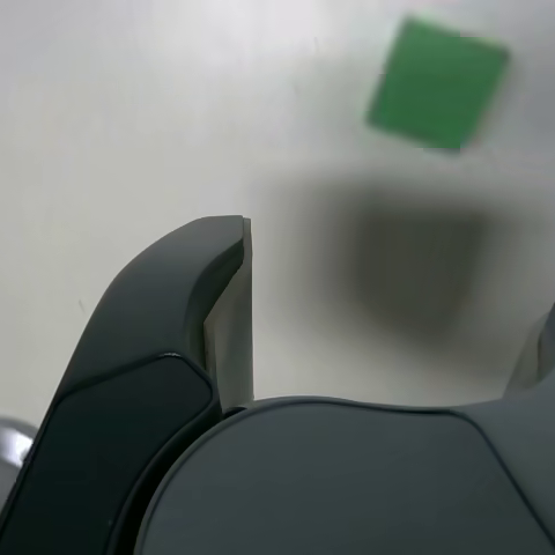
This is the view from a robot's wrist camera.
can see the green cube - True
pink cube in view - False
